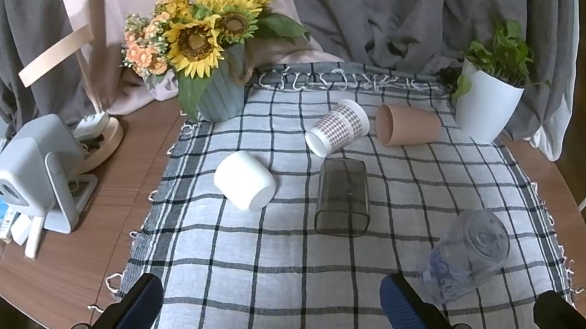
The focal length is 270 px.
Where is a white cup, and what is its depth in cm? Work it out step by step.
Position in the image: (245, 185)
Endpoints: (222, 160), (267, 203)
Apparent size = sqrt((267 - 222)^2 + (203 - 160)^2) = 62 px
Real size ≈ 8.4 cm
Depth = focal length * real size / apparent size = 270 * 8.4 / 62 = 36.6 cm
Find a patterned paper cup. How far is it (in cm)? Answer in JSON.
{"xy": [337, 127], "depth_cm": 39.1}
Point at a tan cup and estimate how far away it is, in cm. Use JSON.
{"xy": [408, 124], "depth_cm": 37.9}
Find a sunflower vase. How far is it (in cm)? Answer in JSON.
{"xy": [218, 97], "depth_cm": 46.8}
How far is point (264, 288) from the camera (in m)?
0.302
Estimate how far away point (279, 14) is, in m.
0.441
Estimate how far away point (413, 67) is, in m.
0.491
